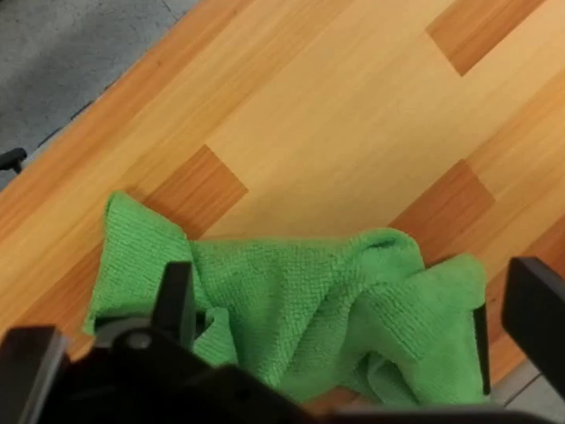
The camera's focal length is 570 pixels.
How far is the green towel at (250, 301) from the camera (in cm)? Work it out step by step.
Real size ~ 16.7 cm
Endpoints: (97, 281), (473, 332)
Apparent size = sqrt((473 - 97)**2 + (332 - 281)**2) = 379 px
Distance = focal length * real size / apparent size = 570 * 16.7 / 379 = 25.1 cm
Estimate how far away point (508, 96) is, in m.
0.263
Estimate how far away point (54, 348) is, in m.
0.109
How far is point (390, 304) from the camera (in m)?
0.232
